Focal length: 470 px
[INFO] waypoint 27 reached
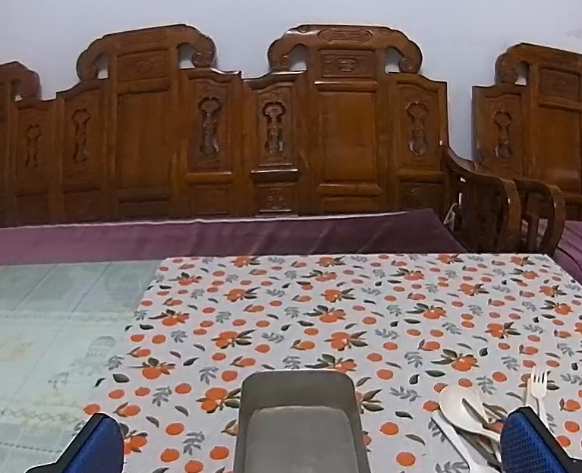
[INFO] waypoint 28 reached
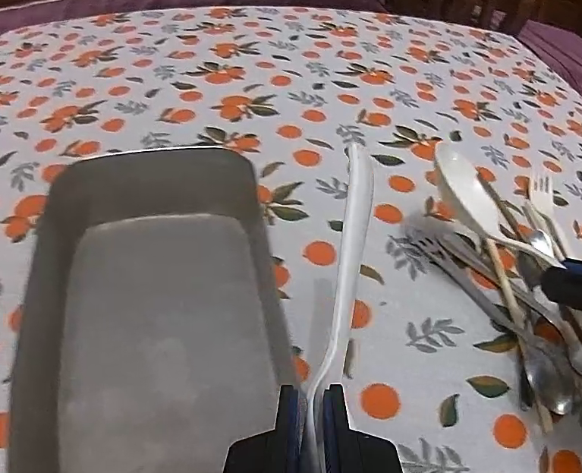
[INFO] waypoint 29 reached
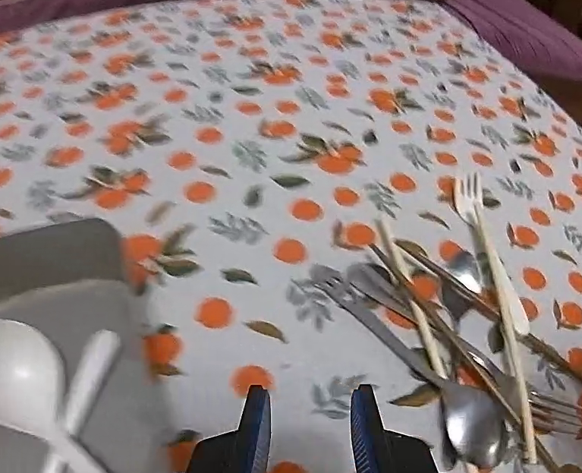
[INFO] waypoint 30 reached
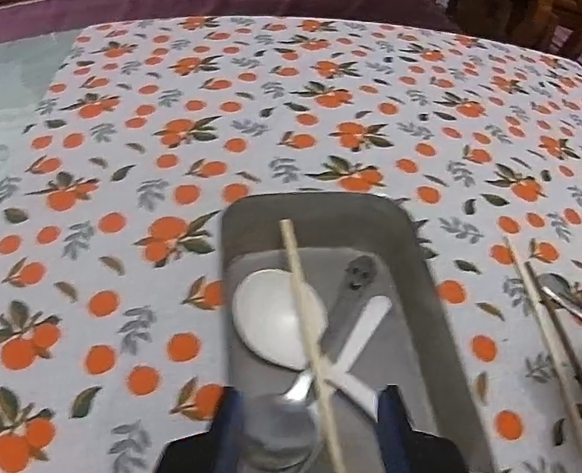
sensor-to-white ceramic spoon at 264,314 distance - 0.27 meters
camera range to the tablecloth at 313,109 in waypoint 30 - 0.46 meters
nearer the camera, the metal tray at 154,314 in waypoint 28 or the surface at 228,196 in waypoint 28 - the metal tray at 154,314 in waypoint 28
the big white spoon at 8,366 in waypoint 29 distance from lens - 0.21 meters
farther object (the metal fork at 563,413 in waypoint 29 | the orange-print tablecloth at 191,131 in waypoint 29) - the orange-print tablecloth
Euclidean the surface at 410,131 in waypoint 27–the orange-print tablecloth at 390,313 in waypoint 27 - 0.97 meters
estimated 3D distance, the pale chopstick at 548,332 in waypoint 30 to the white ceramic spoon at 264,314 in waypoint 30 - 0.21 meters
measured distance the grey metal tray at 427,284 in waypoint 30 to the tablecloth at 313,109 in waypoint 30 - 0.26 meters
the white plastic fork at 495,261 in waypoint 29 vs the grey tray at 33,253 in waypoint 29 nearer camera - the grey tray
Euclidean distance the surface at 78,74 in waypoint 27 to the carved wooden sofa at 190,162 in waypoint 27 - 0.57 meters
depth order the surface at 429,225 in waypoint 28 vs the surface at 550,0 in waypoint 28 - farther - the surface at 550,0 in waypoint 28
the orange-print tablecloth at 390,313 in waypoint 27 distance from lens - 0.73 meters
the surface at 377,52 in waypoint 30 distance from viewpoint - 0.58 meters
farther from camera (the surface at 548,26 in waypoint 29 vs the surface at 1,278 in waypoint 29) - the surface at 548,26 in waypoint 29
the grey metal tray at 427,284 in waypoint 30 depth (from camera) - 0.27 meters
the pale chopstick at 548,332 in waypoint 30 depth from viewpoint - 0.30 meters
